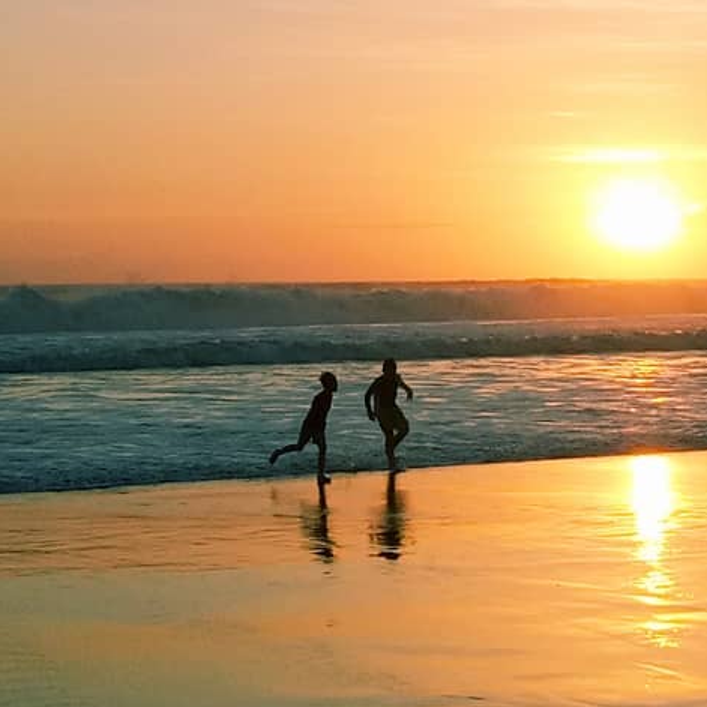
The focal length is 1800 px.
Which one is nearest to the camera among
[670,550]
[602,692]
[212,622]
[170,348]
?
[602,692]

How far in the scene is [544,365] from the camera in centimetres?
4446

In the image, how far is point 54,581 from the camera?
48.2 ft

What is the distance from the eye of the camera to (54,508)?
19851mm

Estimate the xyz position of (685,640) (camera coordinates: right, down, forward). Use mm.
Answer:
(2079, 1797, 11303)

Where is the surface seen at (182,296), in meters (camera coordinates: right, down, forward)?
(-7.07, -2.39, 75.72)

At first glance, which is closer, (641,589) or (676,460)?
(641,589)

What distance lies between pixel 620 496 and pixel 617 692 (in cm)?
986

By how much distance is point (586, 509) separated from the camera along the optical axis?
60.7ft

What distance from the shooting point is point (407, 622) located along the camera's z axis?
12.4 m

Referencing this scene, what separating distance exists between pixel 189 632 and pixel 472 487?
9.36 m

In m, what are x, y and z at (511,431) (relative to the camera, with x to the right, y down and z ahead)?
(2.44, 1.21, 27.89)

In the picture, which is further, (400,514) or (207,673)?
(400,514)

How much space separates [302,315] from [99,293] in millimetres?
8463

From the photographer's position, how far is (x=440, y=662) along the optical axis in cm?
1098

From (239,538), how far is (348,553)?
1621 millimetres

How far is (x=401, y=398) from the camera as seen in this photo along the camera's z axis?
33328 millimetres

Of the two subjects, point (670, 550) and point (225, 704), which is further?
point (670, 550)

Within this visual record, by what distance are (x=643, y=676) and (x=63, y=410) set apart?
2222 cm

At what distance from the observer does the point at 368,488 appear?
71.5ft

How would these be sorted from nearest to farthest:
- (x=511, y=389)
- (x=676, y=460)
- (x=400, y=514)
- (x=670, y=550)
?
(x=670, y=550) < (x=400, y=514) < (x=676, y=460) < (x=511, y=389)

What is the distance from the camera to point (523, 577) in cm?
1414

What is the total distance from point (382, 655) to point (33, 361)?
117 feet
